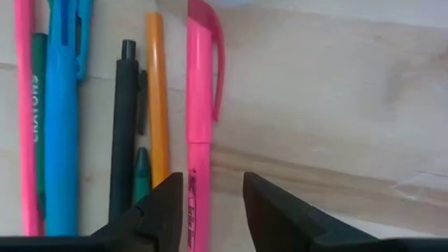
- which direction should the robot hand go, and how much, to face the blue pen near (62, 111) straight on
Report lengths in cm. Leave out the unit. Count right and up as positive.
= (-6.7, +2.5)
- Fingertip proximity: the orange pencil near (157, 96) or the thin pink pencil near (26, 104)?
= orange pencil
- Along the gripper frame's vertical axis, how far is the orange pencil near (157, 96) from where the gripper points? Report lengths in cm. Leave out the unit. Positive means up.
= +3.1
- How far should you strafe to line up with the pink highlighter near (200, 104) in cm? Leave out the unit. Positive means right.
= -0.5
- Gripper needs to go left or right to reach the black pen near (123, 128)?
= left
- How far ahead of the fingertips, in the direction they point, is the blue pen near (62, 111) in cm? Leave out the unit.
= 1.8
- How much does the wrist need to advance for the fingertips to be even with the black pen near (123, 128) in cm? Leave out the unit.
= 1.8
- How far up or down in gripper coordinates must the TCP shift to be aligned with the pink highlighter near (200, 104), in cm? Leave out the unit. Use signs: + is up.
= +2.9
